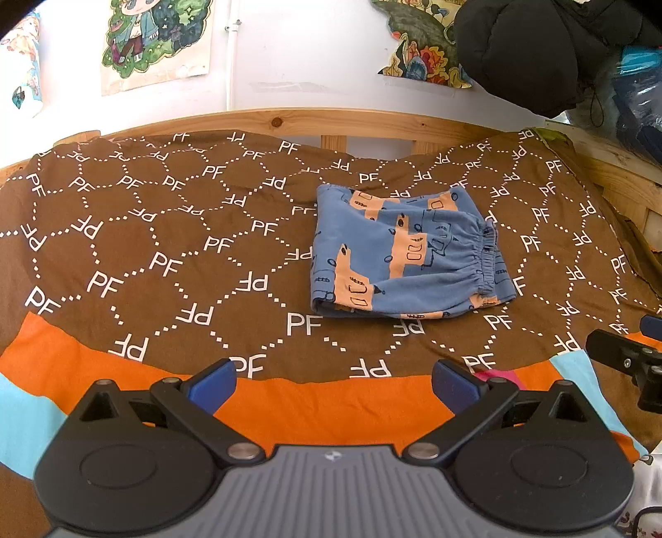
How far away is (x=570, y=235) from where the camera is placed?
1.138 feet

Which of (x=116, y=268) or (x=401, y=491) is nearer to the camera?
(x=401, y=491)

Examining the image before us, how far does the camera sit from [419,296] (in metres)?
0.29

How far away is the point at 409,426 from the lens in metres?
0.19

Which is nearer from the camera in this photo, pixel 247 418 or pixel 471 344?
pixel 247 418

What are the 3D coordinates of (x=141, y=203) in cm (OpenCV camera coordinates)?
(-23.7, -10.1, 31.4)

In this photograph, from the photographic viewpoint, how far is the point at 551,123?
0.57m

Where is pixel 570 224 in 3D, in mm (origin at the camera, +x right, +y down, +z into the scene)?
(357, -91, 354)

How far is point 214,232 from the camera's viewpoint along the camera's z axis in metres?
0.35

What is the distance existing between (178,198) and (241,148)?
0.528 ft

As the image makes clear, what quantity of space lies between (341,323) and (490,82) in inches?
18.30

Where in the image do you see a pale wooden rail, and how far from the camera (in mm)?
(315, 122), 514 mm

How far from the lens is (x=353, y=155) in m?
0.56

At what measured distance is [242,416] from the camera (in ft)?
0.63

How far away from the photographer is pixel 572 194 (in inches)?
14.76

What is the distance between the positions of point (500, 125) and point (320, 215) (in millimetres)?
612

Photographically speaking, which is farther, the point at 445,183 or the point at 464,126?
the point at 464,126

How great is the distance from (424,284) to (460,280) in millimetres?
41
